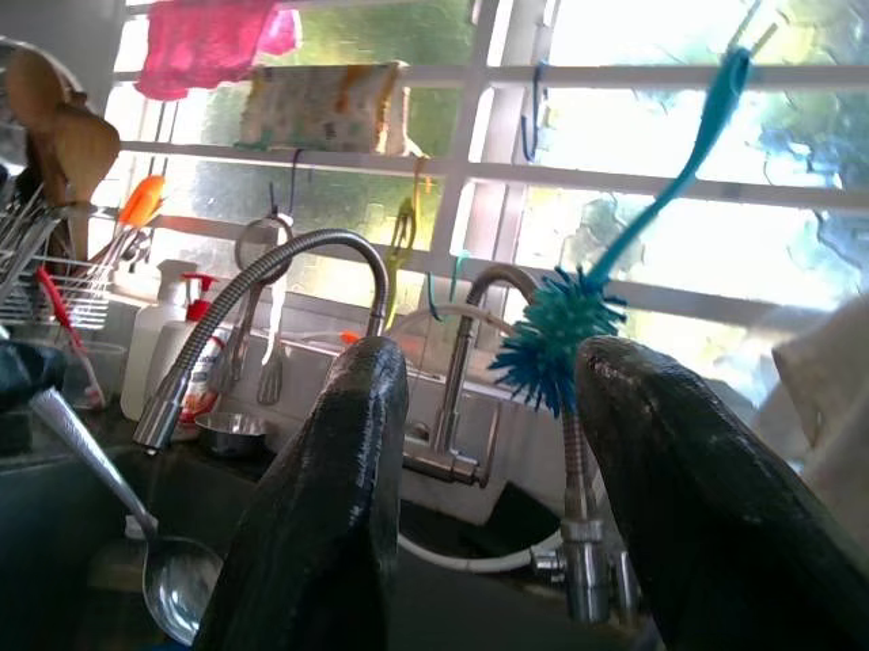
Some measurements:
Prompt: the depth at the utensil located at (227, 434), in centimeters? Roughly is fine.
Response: 59

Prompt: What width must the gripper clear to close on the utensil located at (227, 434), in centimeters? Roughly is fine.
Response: 7

